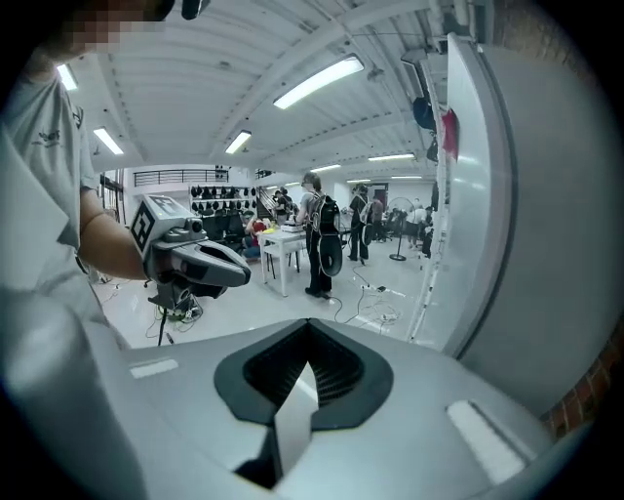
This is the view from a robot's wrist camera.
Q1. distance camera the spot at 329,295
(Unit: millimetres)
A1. Estimated at 1942 millimetres.

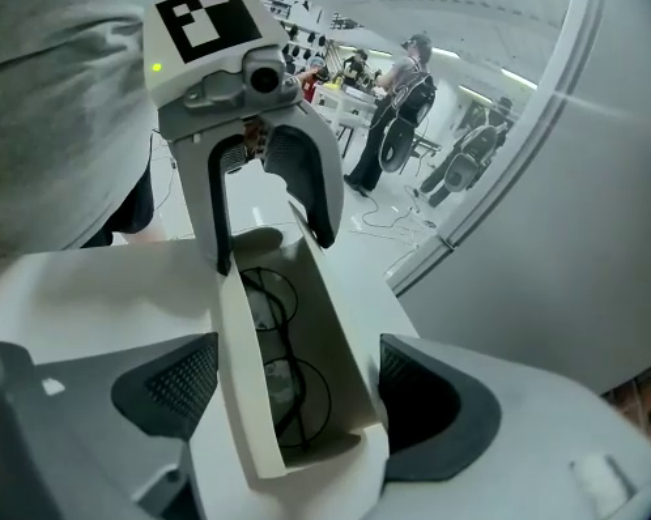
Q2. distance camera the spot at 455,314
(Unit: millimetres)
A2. Estimated at 463 millimetres.

